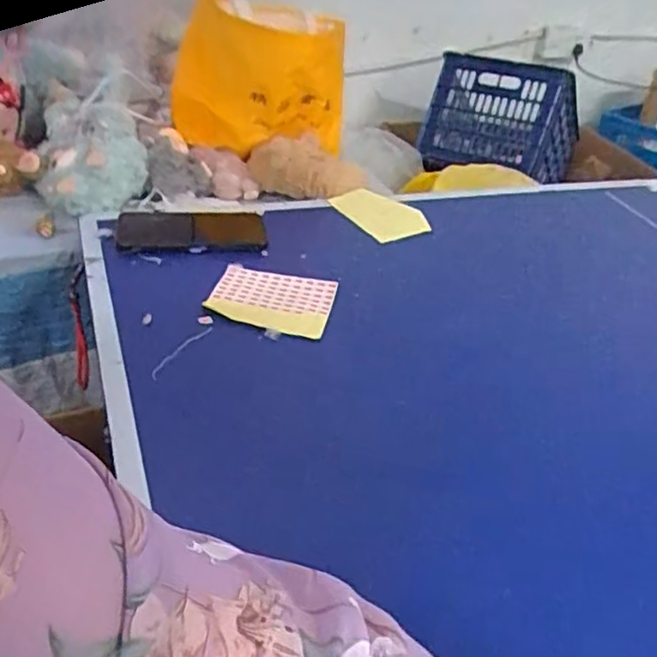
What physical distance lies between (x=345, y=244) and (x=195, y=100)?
0.962 ft

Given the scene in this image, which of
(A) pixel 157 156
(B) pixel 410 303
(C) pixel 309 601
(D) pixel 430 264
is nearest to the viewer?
(C) pixel 309 601

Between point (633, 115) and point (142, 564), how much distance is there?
227.6cm

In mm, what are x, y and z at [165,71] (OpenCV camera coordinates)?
(-282, -445, 1137)

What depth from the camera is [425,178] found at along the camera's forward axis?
1317 millimetres

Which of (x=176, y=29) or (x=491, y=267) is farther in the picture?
(x=176, y=29)

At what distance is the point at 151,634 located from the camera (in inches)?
9.35

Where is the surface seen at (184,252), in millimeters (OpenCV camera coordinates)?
(-150, -79, 685)

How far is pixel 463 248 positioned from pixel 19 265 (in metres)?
0.506

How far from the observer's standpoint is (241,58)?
77.1cm

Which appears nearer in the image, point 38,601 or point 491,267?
point 38,601

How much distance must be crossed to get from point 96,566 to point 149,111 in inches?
30.27

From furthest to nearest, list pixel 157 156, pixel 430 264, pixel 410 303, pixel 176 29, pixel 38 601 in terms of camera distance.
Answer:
pixel 176 29, pixel 157 156, pixel 430 264, pixel 410 303, pixel 38 601

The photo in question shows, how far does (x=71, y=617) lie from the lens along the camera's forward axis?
8.92 inches

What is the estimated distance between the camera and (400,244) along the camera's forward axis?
77.3 centimetres

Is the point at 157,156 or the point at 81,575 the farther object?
the point at 157,156

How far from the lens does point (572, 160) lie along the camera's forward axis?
1.644m

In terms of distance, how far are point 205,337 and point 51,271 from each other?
9.34 inches

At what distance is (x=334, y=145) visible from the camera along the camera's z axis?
3.041ft

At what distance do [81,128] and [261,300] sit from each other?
1.236ft

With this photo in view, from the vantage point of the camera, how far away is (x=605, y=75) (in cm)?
201.2

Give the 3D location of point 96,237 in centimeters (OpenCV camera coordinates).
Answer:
(-24.9, -9.8, 70.6)

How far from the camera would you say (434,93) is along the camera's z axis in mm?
1653
